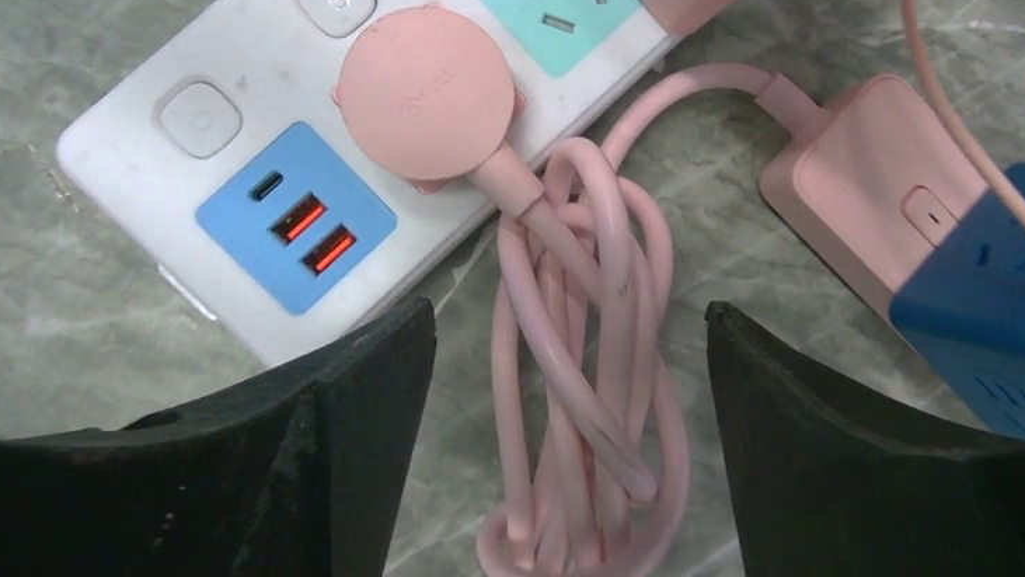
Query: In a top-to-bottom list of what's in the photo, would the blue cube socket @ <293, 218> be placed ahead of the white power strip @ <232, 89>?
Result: No.
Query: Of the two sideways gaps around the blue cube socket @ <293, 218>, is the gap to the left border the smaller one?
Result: Yes.
